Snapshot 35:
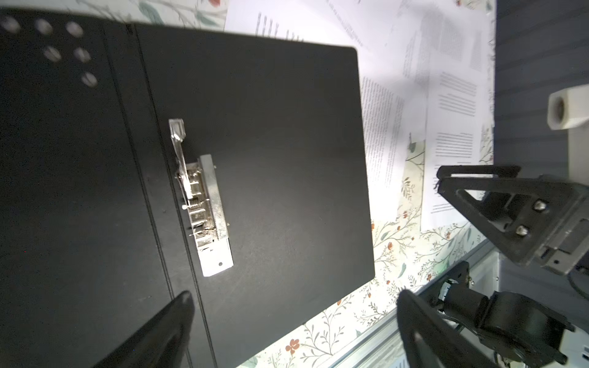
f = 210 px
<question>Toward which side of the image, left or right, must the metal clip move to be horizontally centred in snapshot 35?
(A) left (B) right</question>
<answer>B</answer>
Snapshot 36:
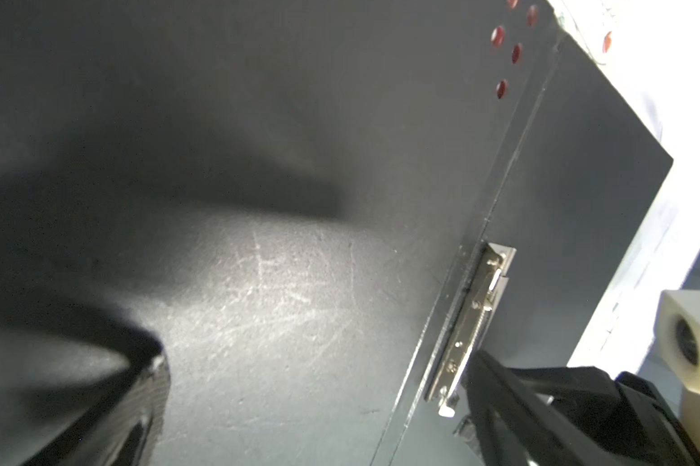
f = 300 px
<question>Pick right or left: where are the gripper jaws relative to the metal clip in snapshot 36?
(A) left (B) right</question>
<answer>A</answer>
